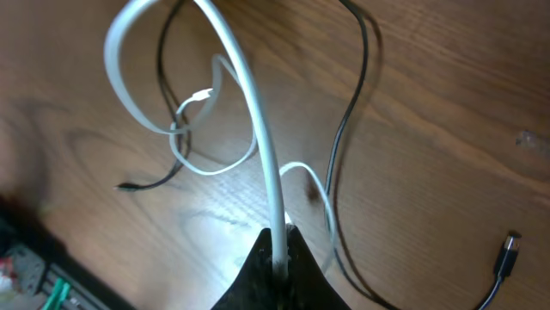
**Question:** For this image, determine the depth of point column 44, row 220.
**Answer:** Close to 16.8 inches.

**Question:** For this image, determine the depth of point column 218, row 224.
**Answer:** Close to 13.7 inches.

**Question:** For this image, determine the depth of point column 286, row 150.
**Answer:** Close to 12.5 inches.

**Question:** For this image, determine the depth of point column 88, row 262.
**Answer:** Close to 16.1 inches.

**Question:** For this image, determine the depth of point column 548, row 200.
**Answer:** Close to 10.0 inches.

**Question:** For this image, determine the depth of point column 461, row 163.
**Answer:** Close to 10.7 inches.

